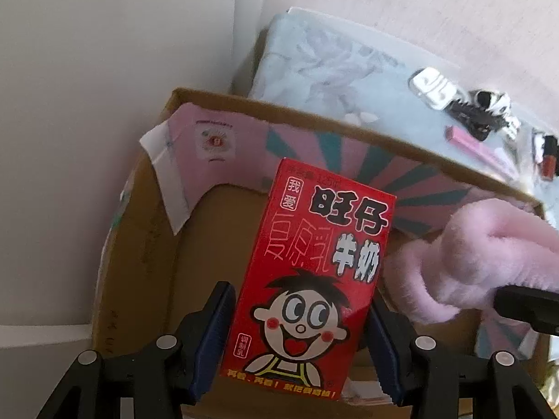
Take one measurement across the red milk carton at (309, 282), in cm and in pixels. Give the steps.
Real span ~ 4.6 cm
Edges: (248, 265), (370, 300)
Span in pixels = sqrt((370 - 248)**2 + (300 - 265)**2) = 127 px
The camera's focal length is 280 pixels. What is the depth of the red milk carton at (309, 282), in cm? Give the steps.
Depth = focal length * real span / span in pixels = 280 * 4.6 / 127 = 10.1 cm
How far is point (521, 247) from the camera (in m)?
0.105
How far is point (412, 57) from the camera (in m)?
0.319
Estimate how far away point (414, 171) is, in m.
0.199
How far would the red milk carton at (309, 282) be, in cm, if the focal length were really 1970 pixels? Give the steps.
Depth = focal length * real span / span in pixels = 1970 * 4.6 / 127 = 71.4 cm
